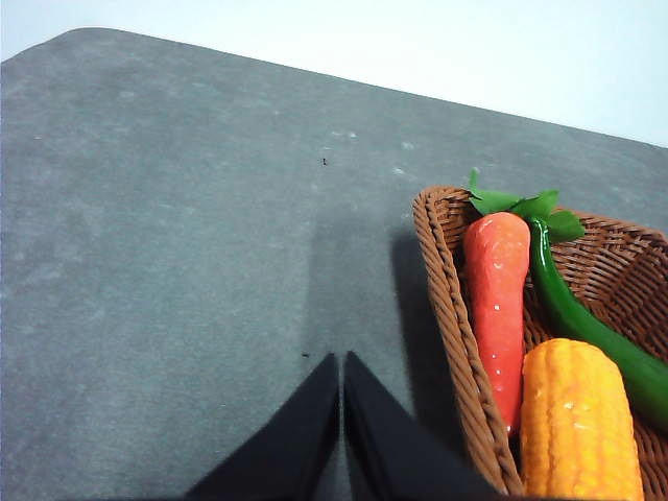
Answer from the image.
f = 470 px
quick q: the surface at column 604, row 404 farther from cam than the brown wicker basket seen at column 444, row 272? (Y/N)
N

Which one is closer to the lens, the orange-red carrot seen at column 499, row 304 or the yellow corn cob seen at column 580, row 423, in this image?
Pretty sure it's the yellow corn cob.

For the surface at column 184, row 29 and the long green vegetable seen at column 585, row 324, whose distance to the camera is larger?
The surface at column 184, row 29 sits farther back.

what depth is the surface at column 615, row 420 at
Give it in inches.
About 8.0 inches from the camera.

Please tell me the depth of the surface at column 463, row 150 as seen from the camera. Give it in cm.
Maybe 58.3 centimetres.

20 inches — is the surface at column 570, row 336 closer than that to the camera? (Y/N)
Y

